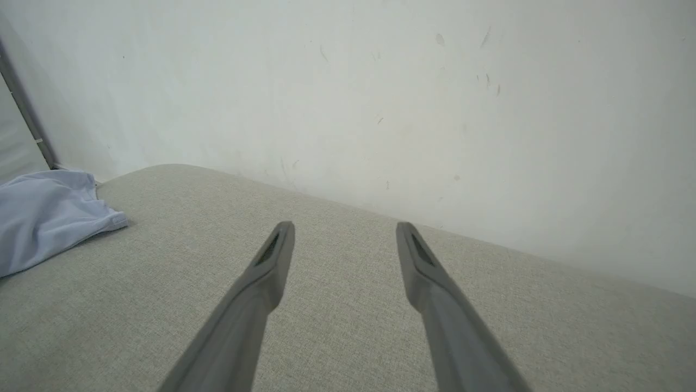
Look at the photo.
Input: Point (149, 96) or point (260, 266), which one's closer?
A) point (260, 266)
B) point (149, 96)
Output: A) point (260, 266)
Input: Need to know the nearer one: point (376, 56) or point (122, 252).
A) point (122, 252)
B) point (376, 56)
Output: A) point (122, 252)
Input: the depth at point (195, 139)?
A) 40.2 cm
B) 74.8 cm
Output: B) 74.8 cm
Input: Camera distance of point (215, 90)?
A) 89.1 cm
B) 63.5 cm
Output: B) 63.5 cm
